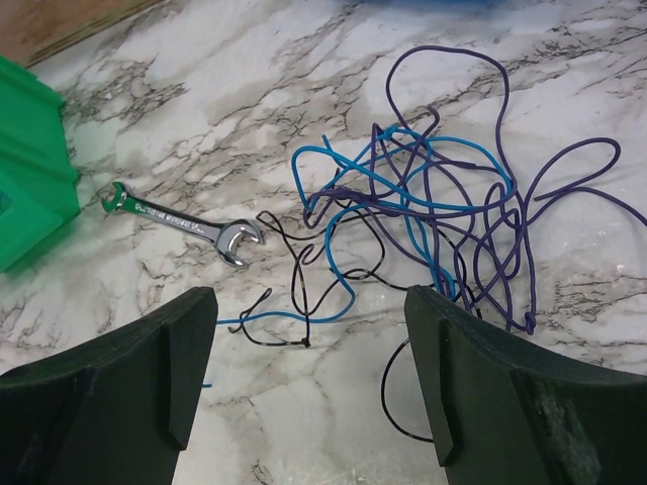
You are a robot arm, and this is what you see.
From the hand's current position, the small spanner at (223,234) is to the left.
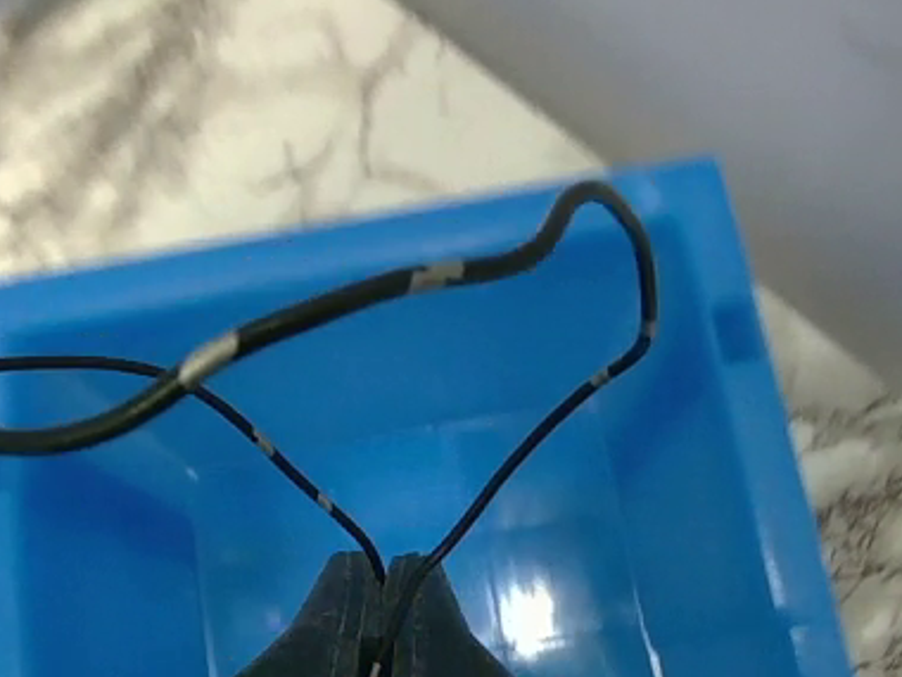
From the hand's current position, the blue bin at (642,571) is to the right.
